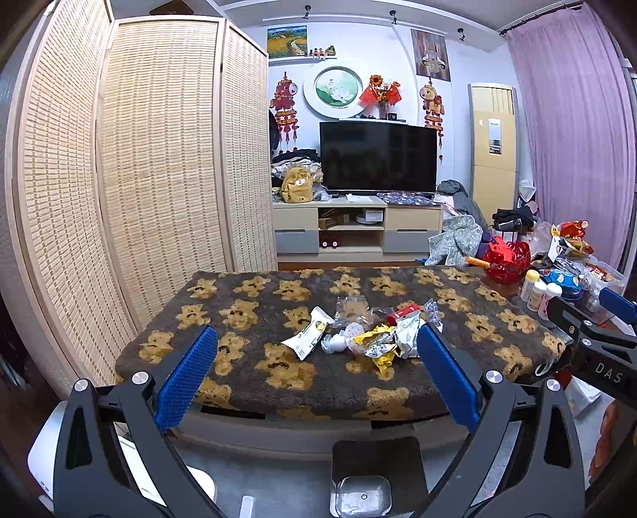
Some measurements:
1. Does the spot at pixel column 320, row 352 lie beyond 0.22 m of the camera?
Yep.
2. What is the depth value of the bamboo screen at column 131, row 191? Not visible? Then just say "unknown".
It's about 0.63 m away.
